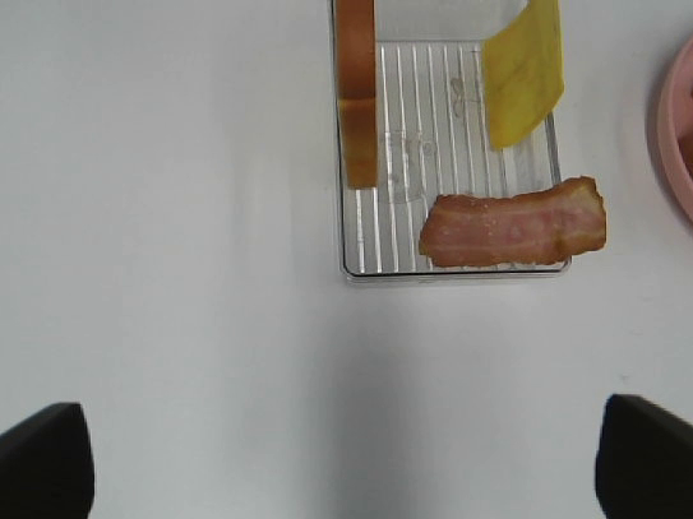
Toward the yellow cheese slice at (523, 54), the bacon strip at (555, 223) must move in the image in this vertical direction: up.
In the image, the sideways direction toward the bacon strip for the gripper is right.
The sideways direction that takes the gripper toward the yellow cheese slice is right.
